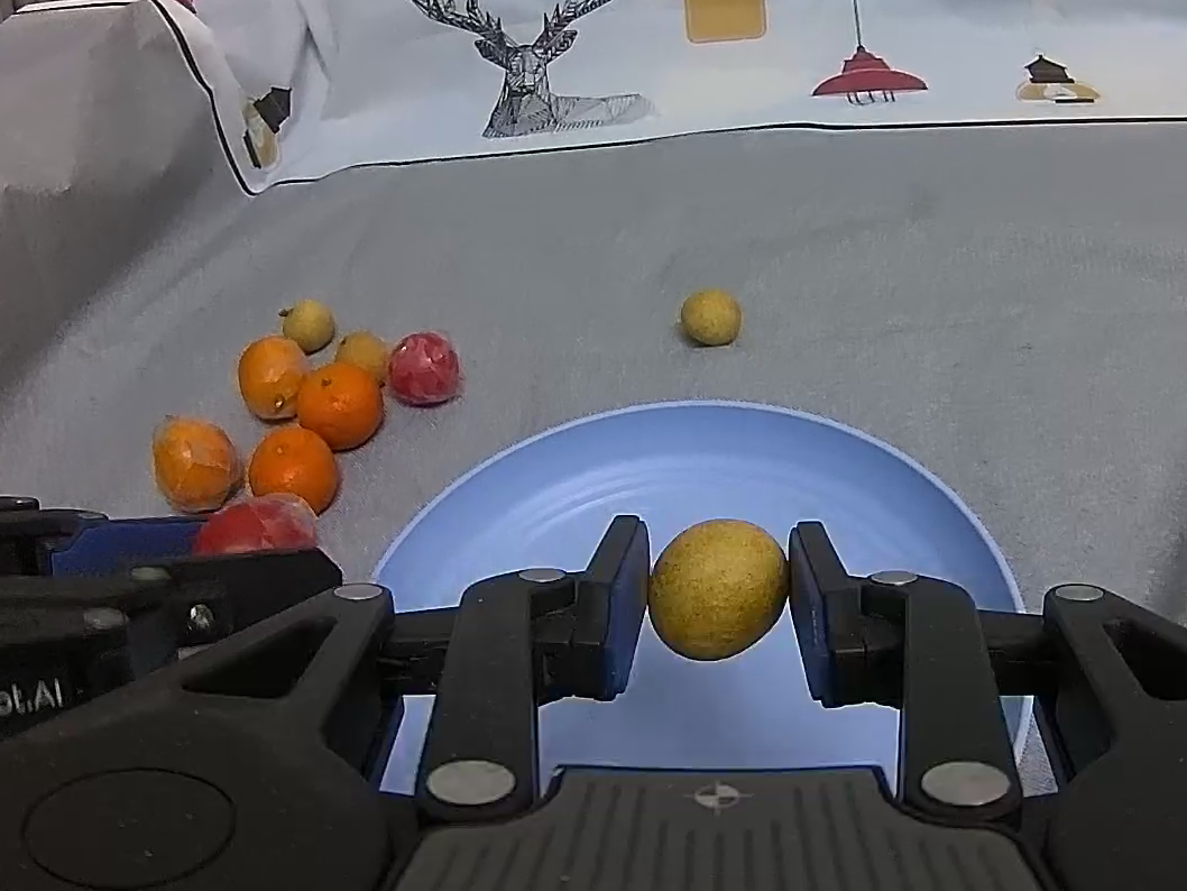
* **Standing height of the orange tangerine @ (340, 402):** 32 mm
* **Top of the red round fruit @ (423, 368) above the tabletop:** 26 mm
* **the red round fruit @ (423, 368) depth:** 345 mm
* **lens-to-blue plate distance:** 291 mm
